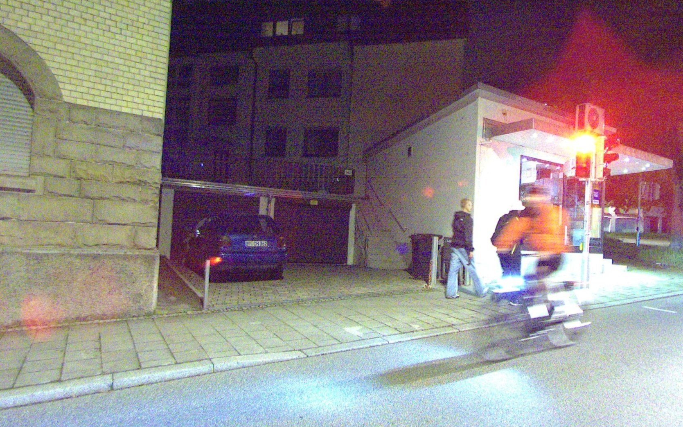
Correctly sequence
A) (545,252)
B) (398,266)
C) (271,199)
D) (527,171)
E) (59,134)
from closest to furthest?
1. (545,252)
2. (59,134)
3. (398,266)
4. (271,199)
5. (527,171)

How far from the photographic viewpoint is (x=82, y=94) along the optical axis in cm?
522

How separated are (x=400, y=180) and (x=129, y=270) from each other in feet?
30.1

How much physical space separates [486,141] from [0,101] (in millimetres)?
8618

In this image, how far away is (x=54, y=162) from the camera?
5007mm

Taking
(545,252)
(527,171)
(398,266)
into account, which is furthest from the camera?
(527,171)

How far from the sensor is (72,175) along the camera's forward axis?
5.14 m

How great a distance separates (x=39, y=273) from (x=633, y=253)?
1990 centimetres

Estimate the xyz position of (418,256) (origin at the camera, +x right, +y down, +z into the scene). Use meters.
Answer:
(1.89, 1.02, 9.90)

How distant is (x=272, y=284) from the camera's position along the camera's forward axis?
26.0ft

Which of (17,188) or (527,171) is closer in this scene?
(17,188)

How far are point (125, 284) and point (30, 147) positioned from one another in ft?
6.47

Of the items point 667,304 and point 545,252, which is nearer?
point 545,252

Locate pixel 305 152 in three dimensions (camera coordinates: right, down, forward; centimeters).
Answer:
(-170, -275, 1890)

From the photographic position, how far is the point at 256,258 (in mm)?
8130

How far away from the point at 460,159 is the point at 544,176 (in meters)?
3.11

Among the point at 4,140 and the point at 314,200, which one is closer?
the point at 4,140

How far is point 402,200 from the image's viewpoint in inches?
503

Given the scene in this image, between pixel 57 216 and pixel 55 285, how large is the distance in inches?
32.5

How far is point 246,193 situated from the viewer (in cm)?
1267

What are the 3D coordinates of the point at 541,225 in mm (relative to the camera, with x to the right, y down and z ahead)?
(2560, 149, 5165)

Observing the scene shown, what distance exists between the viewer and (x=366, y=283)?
8280 mm

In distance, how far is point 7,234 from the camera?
15.7 feet
